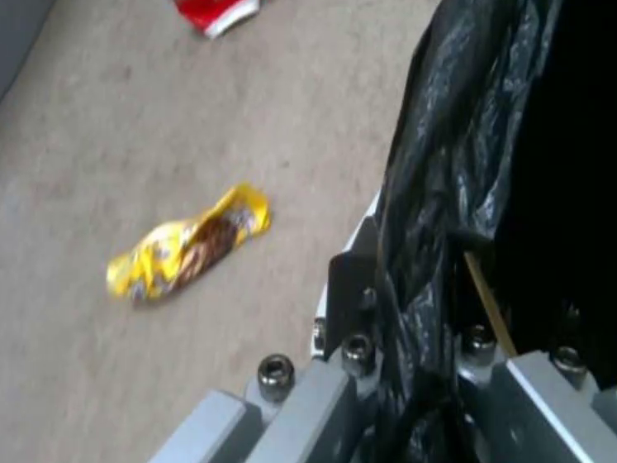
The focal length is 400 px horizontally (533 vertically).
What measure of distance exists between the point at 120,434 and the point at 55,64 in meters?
0.511

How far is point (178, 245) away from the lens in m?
0.482

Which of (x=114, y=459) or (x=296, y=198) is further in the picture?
(x=296, y=198)

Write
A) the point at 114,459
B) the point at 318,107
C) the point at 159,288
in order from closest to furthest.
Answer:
the point at 114,459, the point at 159,288, the point at 318,107

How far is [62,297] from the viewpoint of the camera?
1.658 ft

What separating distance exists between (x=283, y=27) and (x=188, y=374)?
16.41 inches

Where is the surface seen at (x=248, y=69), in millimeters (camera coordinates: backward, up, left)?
(-611, 180, 88)

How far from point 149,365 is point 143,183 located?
199 millimetres

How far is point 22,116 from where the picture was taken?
65.7 centimetres

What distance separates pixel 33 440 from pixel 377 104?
49.5 centimetres

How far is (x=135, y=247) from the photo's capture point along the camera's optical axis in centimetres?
48.6

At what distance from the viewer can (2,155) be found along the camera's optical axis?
628 mm

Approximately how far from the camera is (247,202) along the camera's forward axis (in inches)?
18.82

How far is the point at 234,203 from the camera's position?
1.541 feet

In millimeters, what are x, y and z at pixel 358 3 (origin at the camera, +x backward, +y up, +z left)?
(-629, 265, -79)

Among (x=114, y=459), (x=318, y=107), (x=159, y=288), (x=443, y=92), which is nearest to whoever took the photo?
(x=443, y=92)

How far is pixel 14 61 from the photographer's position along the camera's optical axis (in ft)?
2.270

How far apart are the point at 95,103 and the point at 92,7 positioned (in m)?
0.200

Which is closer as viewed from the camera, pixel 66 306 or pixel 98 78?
pixel 66 306

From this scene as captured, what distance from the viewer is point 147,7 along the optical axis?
0.723 metres

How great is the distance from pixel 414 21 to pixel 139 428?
0.536m

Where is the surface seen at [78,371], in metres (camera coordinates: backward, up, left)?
(-0.460, -0.118, 0.257)

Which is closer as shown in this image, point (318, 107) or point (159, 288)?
point (159, 288)
